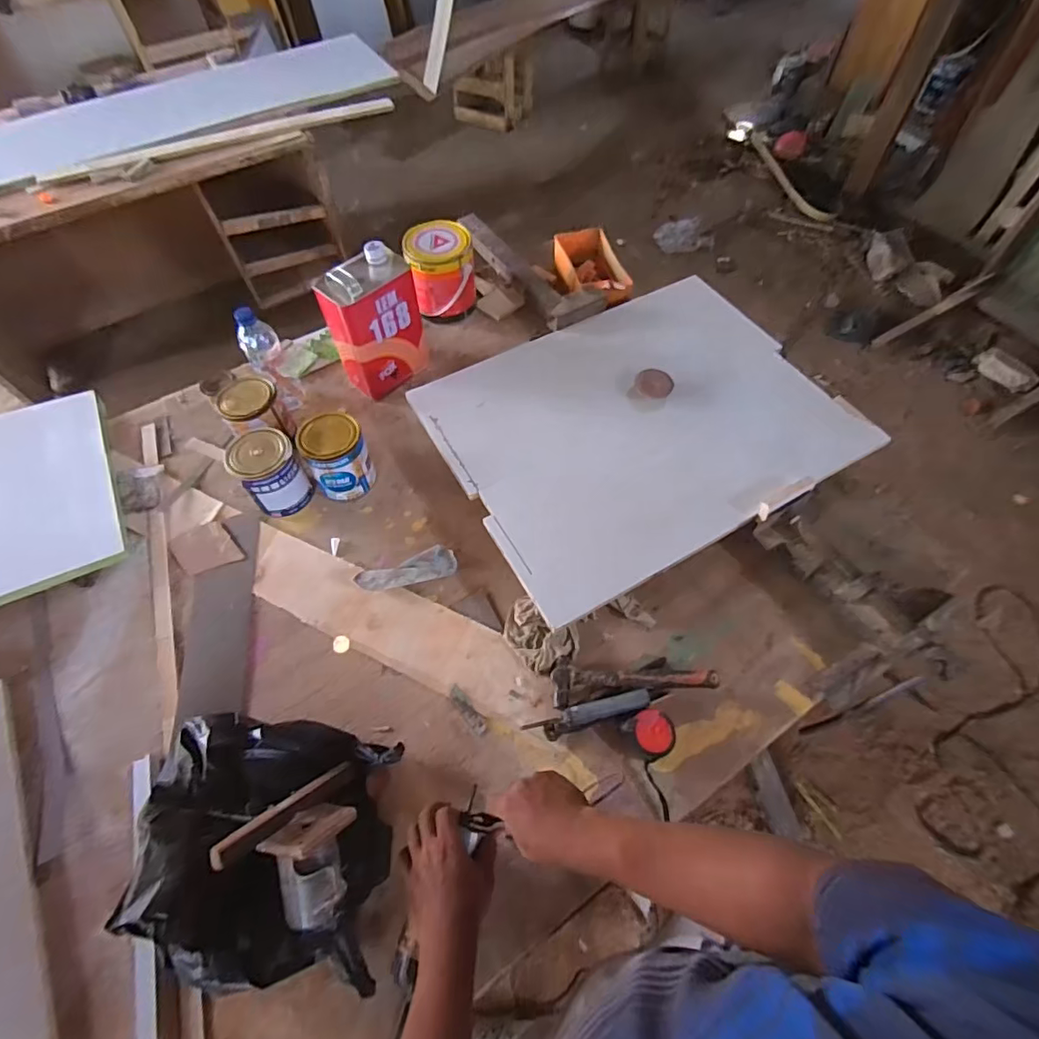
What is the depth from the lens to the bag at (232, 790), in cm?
65.0
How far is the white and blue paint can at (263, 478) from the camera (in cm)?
94.2
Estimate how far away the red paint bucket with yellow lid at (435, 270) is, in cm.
120.1
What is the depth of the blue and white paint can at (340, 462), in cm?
95.2
